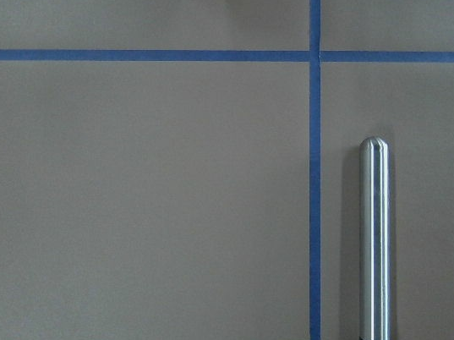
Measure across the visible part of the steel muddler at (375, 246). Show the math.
Real size: about 2.6 cm
Edges: (360, 246), (391, 246)
Size in the image = 391 - 360 = 31 px
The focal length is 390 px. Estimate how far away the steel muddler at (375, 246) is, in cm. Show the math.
Depth = focal length * real size / size in the image = 390 * 2.6 / 31 = 32.7 cm
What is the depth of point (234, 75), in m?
0.356
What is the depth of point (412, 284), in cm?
35.3
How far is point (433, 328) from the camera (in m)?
0.353
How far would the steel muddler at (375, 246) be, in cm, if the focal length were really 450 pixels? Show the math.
Depth = focal length * real size / size in the image = 450 * 2.6 / 31 = 37.7 cm
